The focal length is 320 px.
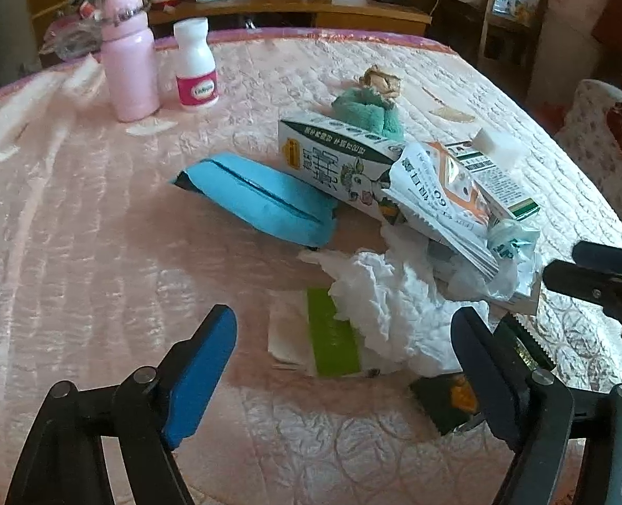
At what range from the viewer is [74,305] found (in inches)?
7.33

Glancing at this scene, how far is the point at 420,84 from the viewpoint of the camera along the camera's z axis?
432mm

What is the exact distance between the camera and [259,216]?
196 mm

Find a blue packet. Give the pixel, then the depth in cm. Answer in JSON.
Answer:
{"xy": [264, 196], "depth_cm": 21.2}

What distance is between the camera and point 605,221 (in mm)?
269

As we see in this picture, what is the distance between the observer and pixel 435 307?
0.488 feet

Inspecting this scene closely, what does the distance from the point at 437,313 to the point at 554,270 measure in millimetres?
78

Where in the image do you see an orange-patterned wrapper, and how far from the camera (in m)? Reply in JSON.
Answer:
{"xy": [451, 193], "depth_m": 0.208}

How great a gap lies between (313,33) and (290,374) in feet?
2.125

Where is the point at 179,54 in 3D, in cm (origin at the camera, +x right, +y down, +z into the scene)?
(-15.2, -21.3, 28.8)

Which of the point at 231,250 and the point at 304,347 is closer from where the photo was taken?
the point at 304,347

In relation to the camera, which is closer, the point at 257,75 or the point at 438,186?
the point at 438,186

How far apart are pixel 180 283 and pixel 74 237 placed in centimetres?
11.8

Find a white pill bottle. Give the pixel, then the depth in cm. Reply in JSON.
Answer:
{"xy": [197, 64], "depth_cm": 30.0}

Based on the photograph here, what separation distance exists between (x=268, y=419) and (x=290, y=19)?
1483 millimetres

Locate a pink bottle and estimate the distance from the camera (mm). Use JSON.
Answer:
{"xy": [127, 53], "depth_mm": 263}

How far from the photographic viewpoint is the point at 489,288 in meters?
0.182

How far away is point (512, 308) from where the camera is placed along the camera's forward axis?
0.196 meters

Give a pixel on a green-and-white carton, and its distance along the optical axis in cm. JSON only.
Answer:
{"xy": [342, 158], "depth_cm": 21.3}

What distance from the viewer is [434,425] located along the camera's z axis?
6.10 inches

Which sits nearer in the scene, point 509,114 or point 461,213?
point 461,213

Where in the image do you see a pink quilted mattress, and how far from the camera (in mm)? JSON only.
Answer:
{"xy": [84, 212], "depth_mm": 239}

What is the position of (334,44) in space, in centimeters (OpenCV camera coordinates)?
(3.7, -39.6, 52.6)
